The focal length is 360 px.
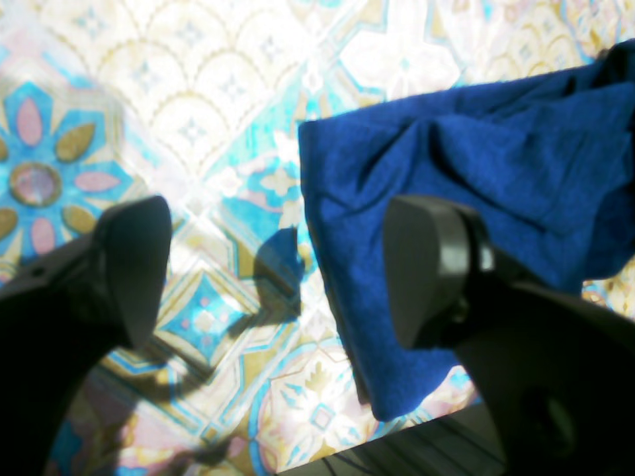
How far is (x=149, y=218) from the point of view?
0.092 m

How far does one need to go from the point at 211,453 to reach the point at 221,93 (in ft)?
0.570

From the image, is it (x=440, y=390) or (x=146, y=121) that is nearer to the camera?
(x=146, y=121)

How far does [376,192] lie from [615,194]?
0.788 ft

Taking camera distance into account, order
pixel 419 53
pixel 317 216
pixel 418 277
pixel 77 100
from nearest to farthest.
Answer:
pixel 418 277 < pixel 77 100 < pixel 317 216 < pixel 419 53

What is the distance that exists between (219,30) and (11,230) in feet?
0.402

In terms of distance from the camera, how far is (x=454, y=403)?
24.4cm

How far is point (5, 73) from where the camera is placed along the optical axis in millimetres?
126

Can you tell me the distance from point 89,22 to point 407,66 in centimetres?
16.3

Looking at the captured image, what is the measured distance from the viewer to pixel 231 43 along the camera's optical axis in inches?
6.51

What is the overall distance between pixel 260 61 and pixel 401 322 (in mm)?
142

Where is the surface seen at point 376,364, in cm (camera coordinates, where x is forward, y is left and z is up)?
(19.6, -3.1, -6.8)

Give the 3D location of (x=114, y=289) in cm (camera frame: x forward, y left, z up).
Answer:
(7.4, 4.4, -1.1)

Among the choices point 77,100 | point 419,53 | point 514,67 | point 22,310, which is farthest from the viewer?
point 514,67

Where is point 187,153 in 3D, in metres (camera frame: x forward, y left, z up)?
(0.159, 0.059, 0.039)

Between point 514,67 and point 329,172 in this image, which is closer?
point 329,172

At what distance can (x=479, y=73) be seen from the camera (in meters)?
0.241

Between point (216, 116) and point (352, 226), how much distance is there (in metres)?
0.086

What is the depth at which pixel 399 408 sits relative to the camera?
203mm

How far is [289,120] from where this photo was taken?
0.181 metres

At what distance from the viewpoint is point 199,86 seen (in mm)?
160

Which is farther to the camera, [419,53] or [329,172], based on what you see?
[419,53]

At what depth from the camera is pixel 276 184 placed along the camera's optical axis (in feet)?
0.592
